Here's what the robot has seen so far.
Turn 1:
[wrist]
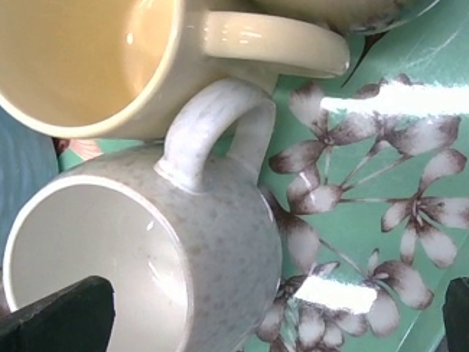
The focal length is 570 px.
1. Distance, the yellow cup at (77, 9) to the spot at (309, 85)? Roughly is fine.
4 inches
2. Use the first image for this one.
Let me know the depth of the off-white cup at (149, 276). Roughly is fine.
11 inches
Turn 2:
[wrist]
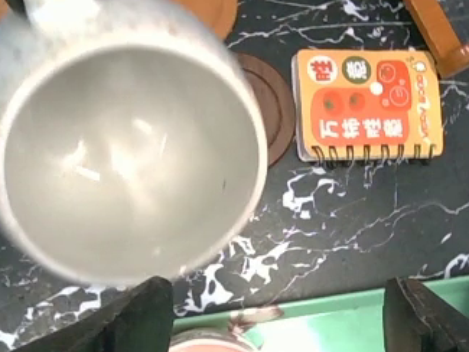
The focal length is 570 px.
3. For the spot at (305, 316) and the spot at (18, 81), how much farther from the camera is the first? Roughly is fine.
9 inches
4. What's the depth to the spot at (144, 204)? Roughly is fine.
8 inches
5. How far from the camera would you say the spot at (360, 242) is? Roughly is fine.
16 inches
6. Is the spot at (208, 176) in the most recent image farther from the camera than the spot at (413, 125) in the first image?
no
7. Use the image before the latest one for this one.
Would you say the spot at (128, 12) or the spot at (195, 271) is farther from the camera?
the spot at (128, 12)
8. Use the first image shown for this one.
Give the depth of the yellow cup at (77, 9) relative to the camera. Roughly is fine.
9 inches
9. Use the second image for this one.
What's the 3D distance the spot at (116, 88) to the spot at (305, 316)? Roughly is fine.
10 inches
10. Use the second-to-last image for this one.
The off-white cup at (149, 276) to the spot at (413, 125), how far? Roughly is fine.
6 inches
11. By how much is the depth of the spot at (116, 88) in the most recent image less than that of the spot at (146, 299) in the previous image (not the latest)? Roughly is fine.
3 inches
